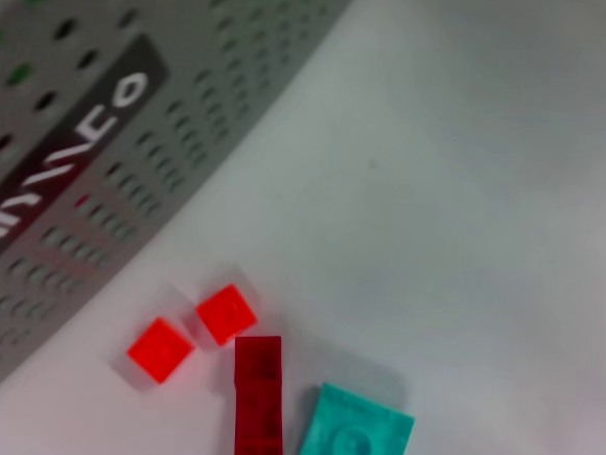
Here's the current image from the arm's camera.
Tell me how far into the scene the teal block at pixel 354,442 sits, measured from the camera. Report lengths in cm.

20.7cm

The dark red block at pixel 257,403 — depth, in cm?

20.9cm

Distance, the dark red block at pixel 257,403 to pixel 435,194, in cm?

9.6cm

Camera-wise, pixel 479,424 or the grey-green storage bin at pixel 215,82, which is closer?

the grey-green storage bin at pixel 215,82

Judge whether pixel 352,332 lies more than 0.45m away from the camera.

no

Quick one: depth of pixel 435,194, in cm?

23.0cm

